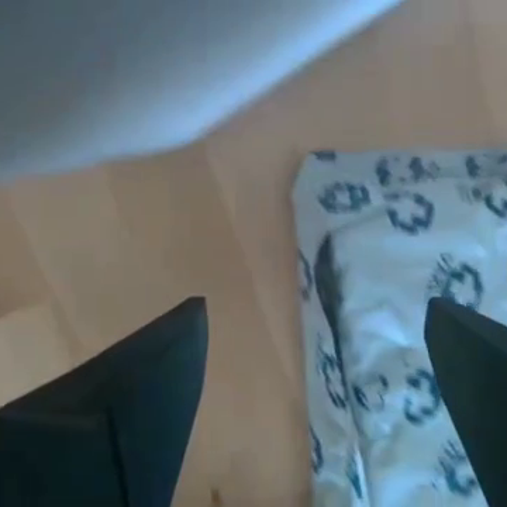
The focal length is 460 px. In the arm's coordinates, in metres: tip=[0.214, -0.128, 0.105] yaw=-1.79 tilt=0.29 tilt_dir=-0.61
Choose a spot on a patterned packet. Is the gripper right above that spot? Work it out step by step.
Patterned packet: pixel (417, 218)
Going straight down, the gripper lands at: (271, 272)
Gap right in the image ~ 0.056 m
Gap up in the image ~ 0.026 m
Image right, in the arm's axes = (cos(yaw), sin(yaw)) = (cos(-1.79), sin(-1.79)) = (-0.217, -0.976)
Image up, in the arm's axes = (-sin(yaw), cos(yaw)) = (0.976, -0.217)
Move = gap right * image right + gap up * image up = 0.056 * (-0.217, -0.976) + 0.026 * (0.976, -0.217) = (0.013, -0.060) m
Goal = tip + move = (0.214, -0.128) + (0.013, -0.060) = (0.227, -0.188) m
Length of the move = sqrt(0.013**2 + (-0.060)**2) = 0.061 m
Lined up (within 0.02 m)? 0.061 >= 0.02, so no
